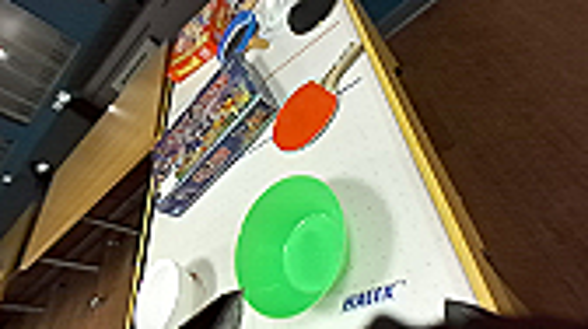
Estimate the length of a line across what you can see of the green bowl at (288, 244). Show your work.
True size ≈ 16.5 cm
Edge pixels: (253, 209), (330, 286)
Size in the image = √((330 - 253)² + (286 - 209)²) = 109 px
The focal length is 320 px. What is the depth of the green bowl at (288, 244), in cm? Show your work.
Depth = focal length × true size / size in the image = 320 × 16.5 / 109 = 48.4 cm
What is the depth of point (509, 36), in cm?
125.8
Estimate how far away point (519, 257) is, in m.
0.942
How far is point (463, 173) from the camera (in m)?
1.158
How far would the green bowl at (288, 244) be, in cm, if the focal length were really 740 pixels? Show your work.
Depth = focal length × true size / size in the image = 740 × 16.5 / 109 = 112.0 cm
